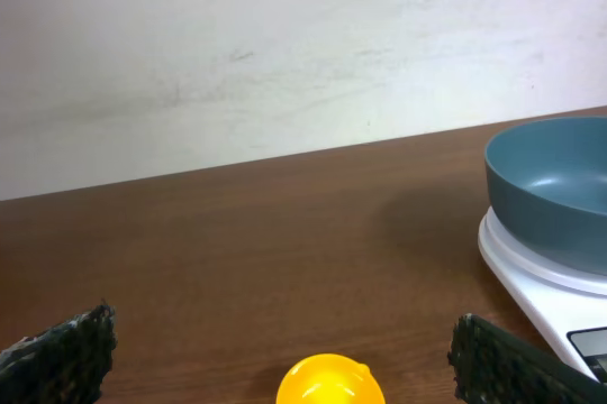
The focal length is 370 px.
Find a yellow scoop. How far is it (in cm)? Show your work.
Location: (327, 379)
Edge pixels: (283, 378), (373, 378)
Apparent size = 373 − 283 = 90 px
Physical size ≈ 5.8 cm
Depth = focal length × physical size / apparent size = 370 × 5.8 / 90 = 23.8 cm
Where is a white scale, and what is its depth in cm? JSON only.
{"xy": [585, 308], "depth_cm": 25.4}
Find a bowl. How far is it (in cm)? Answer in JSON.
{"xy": [567, 163], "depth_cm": 34.2}
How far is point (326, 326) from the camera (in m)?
0.304
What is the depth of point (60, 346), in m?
0.073
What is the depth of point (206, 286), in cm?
37.1
